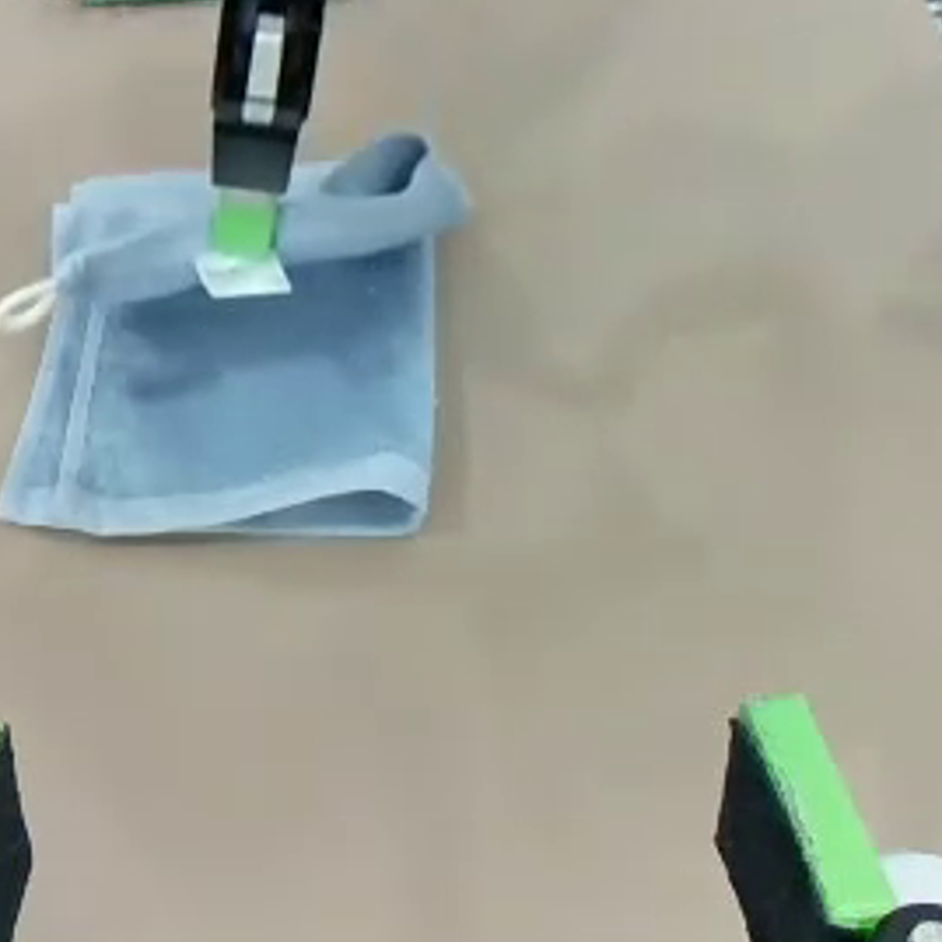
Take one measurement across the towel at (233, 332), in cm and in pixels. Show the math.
Real size ≈ 17.8 cm
Endpoints: (52, 308), (431, 360)
Apparent size = √((431 - 52)² + (360 - 308)²) = 383 px
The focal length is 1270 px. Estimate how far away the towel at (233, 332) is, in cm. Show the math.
Distance = focal length × real size / apparent size = 1270 × 17.8 / 383 = 59.0 cm
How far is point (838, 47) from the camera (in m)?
0.699
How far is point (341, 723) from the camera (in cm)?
44.8
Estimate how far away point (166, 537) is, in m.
0.501
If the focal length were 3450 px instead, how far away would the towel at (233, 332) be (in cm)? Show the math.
Distance = focal length × real size / apparent size = 3450 × 17.8 / 383 = 160.3 cm
